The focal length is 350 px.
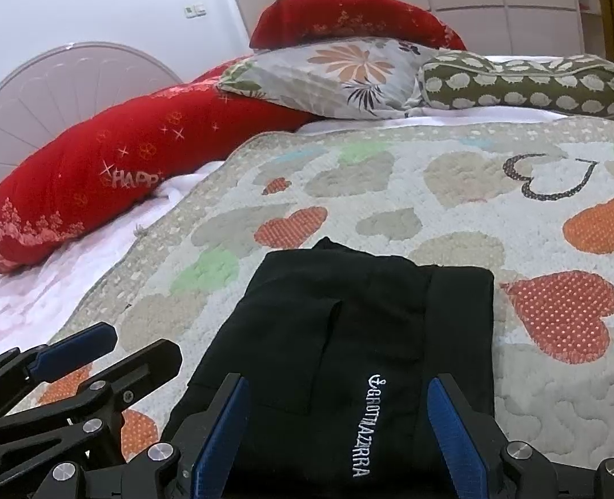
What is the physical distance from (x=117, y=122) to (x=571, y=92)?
3.051 feet

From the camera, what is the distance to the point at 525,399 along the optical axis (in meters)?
0.17

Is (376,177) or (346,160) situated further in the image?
(346,160)

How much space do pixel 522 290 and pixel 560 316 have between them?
1.52 inches

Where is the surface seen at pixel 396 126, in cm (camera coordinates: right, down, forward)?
(15.9, -23.1, 60.9)

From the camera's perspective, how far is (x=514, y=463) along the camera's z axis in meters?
0.06

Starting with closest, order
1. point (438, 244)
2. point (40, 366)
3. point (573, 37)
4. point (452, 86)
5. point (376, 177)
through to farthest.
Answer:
point (40, 366) < point (438, 244) < point (376, 177) < point (452, 86) < point (573, 37)

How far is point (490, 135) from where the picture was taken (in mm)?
462

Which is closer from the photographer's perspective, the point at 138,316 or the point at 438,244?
the point at 438,244

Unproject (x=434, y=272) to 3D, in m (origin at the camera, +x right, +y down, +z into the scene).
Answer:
(0.082, 0.014, 0.216)

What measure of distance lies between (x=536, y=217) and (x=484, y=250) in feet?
0.25

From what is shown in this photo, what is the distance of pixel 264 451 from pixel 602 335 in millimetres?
229

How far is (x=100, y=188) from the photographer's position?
0.70m

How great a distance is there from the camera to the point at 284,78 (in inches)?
27.11

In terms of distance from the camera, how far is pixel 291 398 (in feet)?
0.62

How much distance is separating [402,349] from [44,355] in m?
0.20

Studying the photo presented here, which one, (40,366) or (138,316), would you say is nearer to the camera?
(40,366)

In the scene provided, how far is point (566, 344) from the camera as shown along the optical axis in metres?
0.18

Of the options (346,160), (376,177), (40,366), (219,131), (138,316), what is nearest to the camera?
(40,366)

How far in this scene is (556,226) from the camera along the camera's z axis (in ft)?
0.88

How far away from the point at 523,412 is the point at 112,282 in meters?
0.51

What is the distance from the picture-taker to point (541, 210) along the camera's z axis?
0.29 metres

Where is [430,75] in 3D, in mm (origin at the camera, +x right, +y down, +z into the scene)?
(227, -339, 586)
